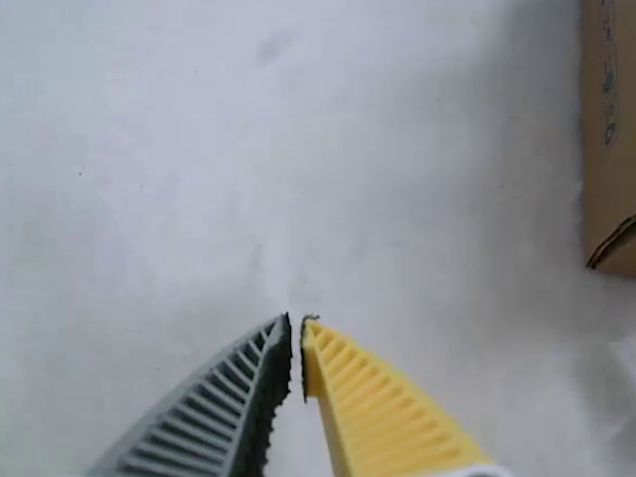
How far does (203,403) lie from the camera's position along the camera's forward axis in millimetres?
92

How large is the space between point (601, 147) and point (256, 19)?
0.161 m

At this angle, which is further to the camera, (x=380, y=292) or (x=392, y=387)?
(x=380, y=292)

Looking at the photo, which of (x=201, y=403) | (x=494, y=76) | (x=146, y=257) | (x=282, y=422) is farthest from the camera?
(x=494, y=76)

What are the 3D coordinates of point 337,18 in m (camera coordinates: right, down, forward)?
(0.009, -0.104, 0.236)

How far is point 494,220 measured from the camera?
18.6 cm

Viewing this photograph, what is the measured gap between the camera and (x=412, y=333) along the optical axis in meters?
0.168

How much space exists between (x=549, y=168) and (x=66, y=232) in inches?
7.40

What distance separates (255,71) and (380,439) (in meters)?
0.179

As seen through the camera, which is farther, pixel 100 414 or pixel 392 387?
pixel 100 414

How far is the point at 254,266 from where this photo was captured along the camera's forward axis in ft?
0.592

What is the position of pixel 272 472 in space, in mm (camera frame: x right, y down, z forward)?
(-14, 71, 151)

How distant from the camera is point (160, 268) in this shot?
0.181m

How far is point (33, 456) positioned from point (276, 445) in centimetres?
7.5

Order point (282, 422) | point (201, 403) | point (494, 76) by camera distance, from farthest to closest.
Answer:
point (494, 76)
point (282, 422)
point (201, 403)

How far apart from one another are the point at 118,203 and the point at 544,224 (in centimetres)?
16.2

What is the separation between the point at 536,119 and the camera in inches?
8.09

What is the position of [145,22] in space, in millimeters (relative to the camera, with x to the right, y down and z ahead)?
(-82, -103, 238)

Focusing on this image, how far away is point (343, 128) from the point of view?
0.207 metres

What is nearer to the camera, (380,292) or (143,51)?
(380,292)

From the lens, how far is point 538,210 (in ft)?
0.613

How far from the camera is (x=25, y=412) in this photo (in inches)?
6.32

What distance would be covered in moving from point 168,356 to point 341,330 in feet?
0.192
